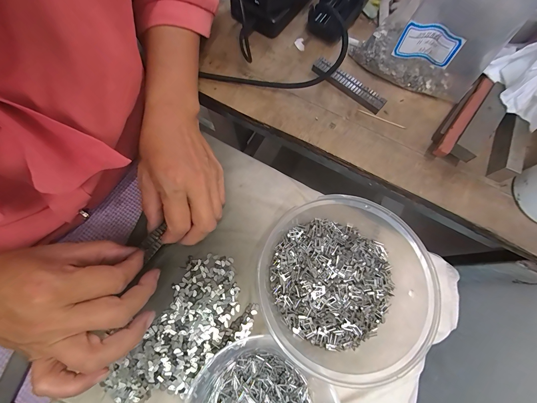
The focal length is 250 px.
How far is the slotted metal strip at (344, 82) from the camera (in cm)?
30.0
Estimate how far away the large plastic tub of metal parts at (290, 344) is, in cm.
21.6
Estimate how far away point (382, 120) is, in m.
0.291
